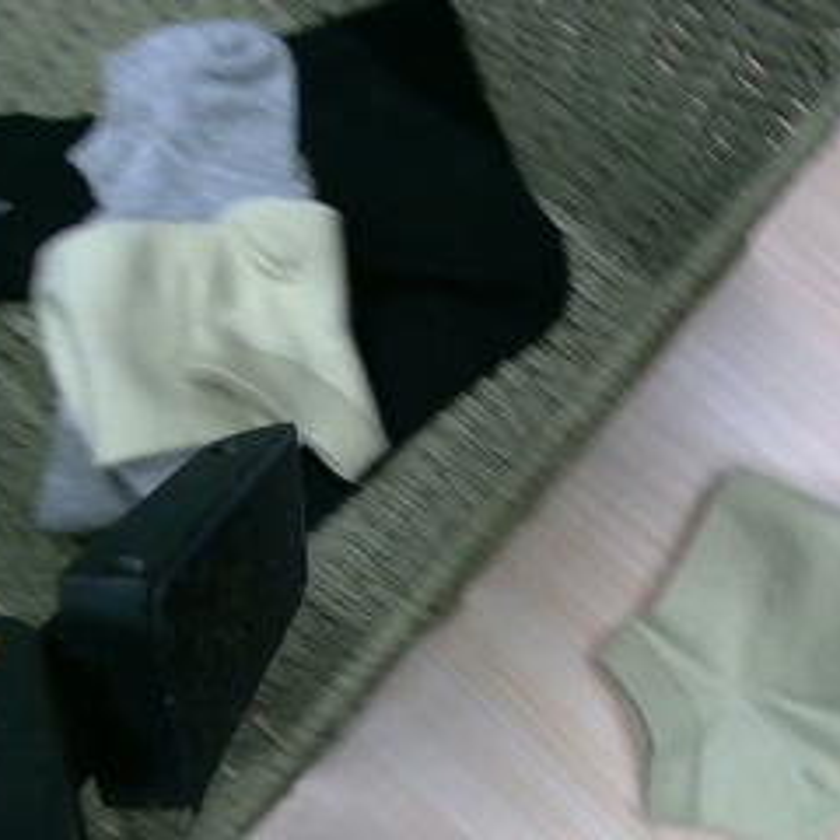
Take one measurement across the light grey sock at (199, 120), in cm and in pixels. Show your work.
True size ≈ 7.1 cm
Endpoints: (90, 134), (295, 109)
Size in pixels = √((295 − 90)² + (134 − 109)²) = 207 px
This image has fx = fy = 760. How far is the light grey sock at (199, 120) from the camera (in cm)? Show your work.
Distance from the camera = focal length × true size ÷ size in pixels = 760 × 7.1 ÷ 207 = 26.1 cm
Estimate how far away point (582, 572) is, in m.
0.274
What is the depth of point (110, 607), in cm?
6.2
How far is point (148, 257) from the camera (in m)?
0.244
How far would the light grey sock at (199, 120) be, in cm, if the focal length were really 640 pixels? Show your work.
Distance from the camera = focal length × true size ÷ size in pixels = 640 × 7.1 ÷ 207 = 22.0 cm
